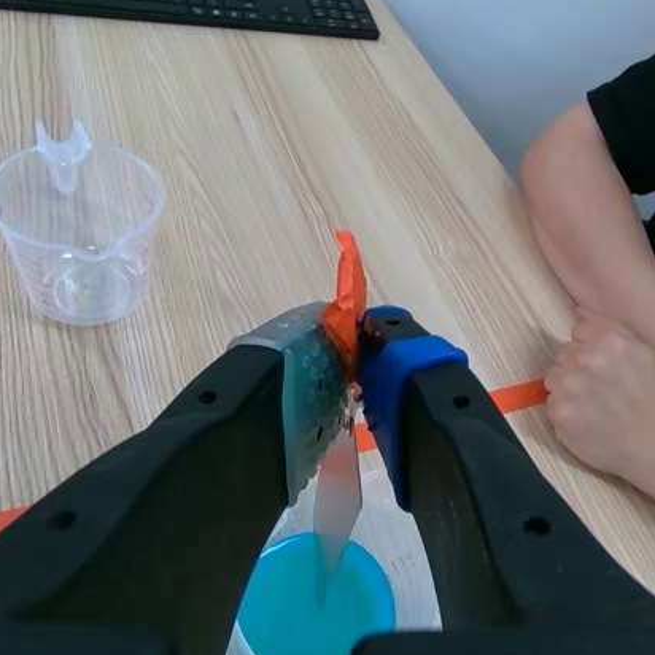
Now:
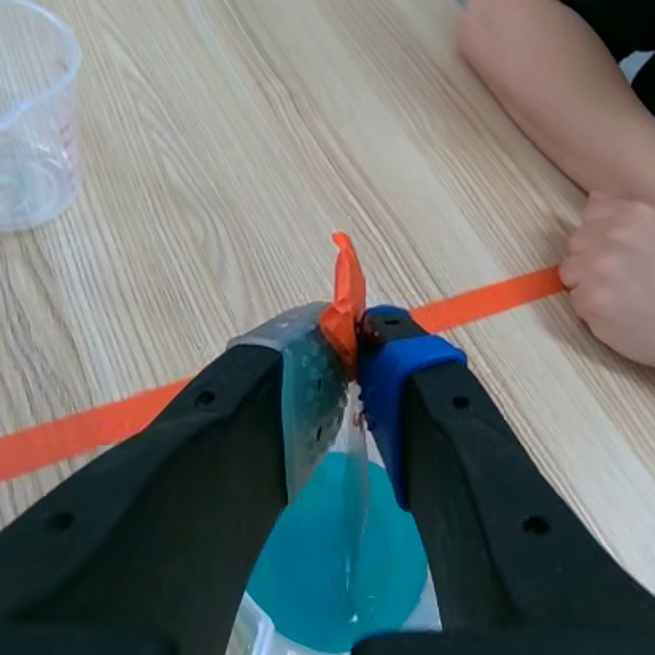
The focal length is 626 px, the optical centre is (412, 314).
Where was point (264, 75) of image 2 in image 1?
[306, 197]
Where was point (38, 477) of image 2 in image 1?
hidden
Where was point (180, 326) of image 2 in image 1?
hidden
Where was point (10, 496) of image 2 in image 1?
hidden
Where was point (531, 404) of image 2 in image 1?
hidden
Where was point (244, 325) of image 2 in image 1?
hidden
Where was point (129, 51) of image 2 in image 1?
[197, 173]
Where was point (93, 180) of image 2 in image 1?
[158, 283]
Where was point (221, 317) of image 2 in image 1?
hidden
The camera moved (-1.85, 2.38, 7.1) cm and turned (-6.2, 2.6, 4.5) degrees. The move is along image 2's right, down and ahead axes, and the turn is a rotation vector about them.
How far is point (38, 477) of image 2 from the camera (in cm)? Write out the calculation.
Match in image 1: hidden, so can't triangulate
Depth by eye ≈ 25.8 cm
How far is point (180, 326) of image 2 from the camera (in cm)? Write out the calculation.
Match in image 1: hidden, so can't triangulate
Depth by eye ≈ 31.7 cm
